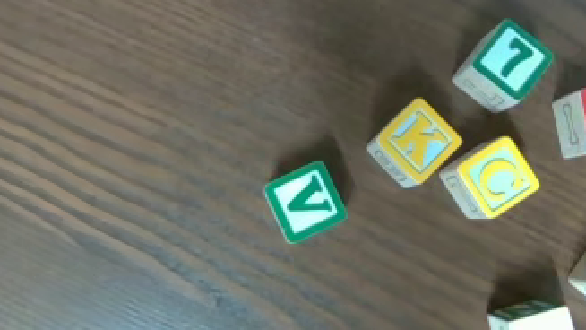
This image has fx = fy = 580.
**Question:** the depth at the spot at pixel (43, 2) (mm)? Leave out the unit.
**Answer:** 305

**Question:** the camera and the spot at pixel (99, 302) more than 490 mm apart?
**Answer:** no

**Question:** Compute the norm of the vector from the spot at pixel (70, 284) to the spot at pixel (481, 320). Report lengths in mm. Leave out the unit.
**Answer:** 211

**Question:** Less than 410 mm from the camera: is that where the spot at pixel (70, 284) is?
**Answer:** yes

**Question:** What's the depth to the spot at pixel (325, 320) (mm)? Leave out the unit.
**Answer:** 294

